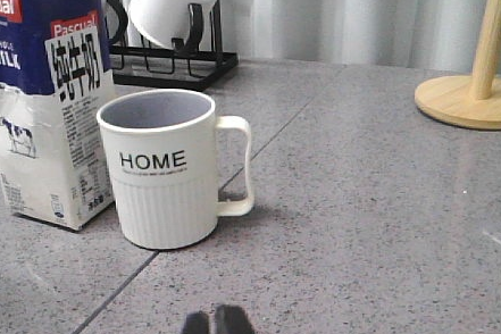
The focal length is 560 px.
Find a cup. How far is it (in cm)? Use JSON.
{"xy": [158, 133], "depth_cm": 35.5}
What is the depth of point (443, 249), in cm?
38.8
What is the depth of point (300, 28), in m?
0.796
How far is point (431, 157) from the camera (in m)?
0.509
